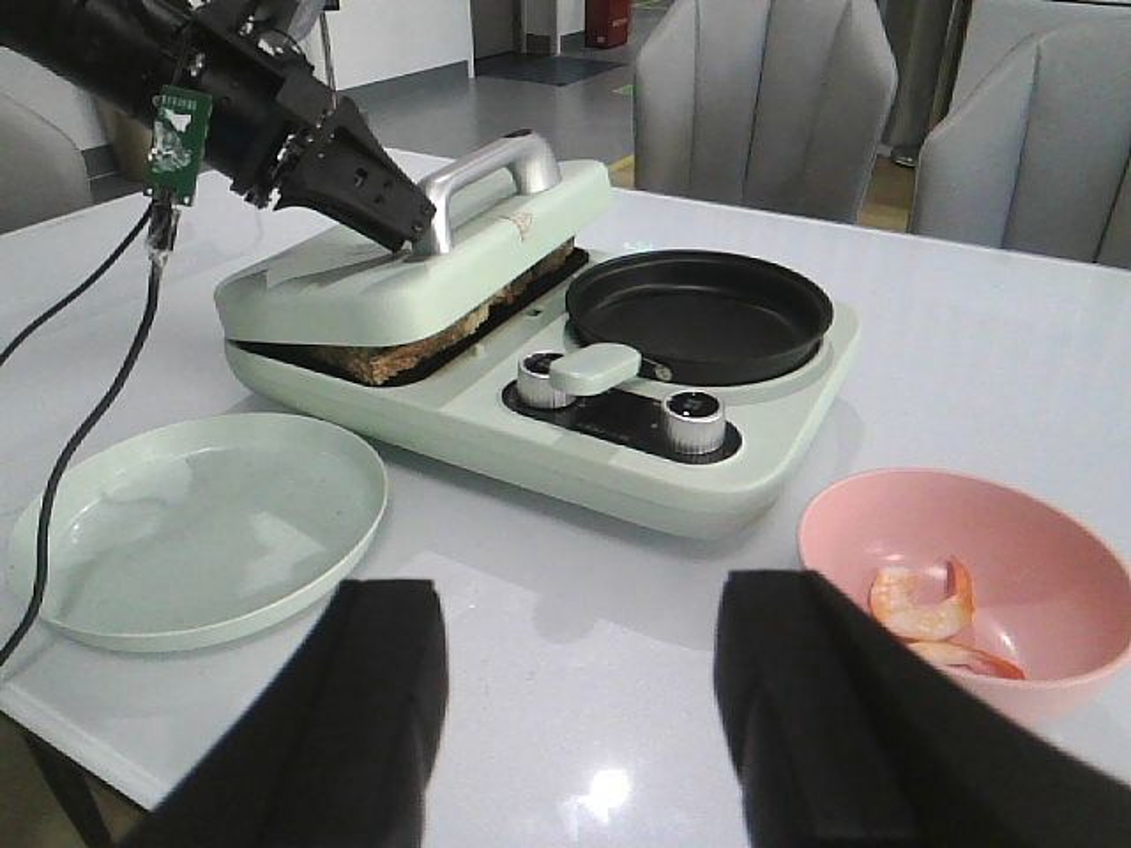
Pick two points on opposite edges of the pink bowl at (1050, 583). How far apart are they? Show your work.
Actual size ≈ 13.1 cm
Edges: (854, 477), (1111, 674)
Apparent size = √((1111 - 854)² + (674 - 477)²) = 324 px
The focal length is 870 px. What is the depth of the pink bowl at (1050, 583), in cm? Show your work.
Depth = focal length · actual size / apparent size = 870 · 13.1 / 324 = 35.2 cm
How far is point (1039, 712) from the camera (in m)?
0.319
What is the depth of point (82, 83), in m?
0.401
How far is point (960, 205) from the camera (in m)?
1.192
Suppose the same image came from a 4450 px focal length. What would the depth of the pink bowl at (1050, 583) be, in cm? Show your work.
Depth = focal length · actual size / apparent size = 4450 · 13.1 / 324 = 179.9 cm
